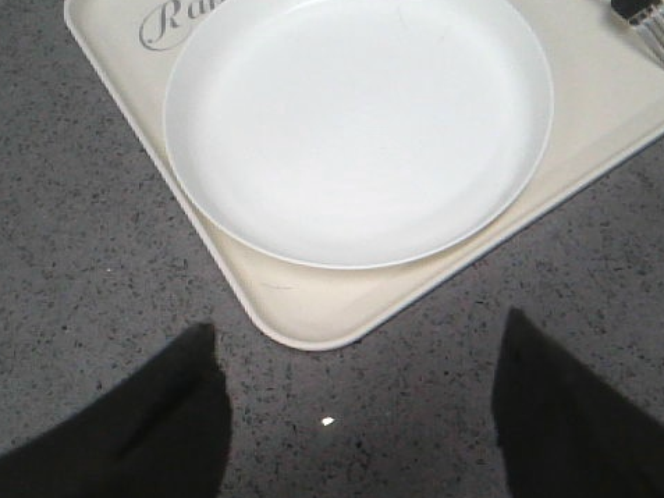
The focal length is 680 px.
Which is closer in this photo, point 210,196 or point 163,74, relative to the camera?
point 210,196

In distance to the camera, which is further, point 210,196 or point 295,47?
point 295,47

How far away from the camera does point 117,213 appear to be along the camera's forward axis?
32.8 cm

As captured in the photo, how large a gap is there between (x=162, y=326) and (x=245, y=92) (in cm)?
12.5

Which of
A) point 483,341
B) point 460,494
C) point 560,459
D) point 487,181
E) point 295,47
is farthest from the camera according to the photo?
point 295,47

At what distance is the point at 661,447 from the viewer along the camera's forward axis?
0.258 feet

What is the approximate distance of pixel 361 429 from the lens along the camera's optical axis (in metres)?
0.27

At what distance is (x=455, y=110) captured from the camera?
0.33 m

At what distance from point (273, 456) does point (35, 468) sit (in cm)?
20.4

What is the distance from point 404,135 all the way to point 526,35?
0.259 ft

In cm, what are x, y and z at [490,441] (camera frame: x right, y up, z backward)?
(6.1, -7.3, -26.3)

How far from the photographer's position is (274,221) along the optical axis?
0.31m

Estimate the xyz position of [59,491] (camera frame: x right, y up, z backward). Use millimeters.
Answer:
(-27, -24, -71)

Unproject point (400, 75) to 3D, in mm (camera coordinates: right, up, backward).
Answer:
(34, 88, -340)

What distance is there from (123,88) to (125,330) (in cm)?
13.1

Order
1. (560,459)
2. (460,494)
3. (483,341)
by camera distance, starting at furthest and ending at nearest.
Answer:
1. (483,341)
2. (460,494)
3. (560,459)

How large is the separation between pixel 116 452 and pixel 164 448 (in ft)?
0.04

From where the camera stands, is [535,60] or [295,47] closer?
[535,60]

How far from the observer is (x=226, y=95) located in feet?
1.14

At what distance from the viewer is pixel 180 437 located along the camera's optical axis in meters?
0.10

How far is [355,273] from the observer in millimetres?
298

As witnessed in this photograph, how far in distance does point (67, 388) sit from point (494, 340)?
0.582ft

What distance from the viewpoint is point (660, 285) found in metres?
0.28
